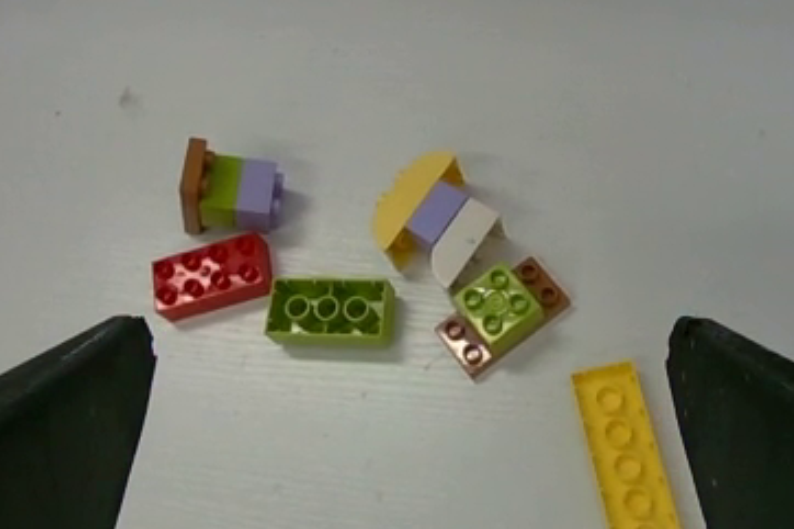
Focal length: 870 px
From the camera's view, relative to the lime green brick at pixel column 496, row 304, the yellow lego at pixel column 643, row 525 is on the right.
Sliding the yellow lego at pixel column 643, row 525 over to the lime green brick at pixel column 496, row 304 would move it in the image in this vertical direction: up.
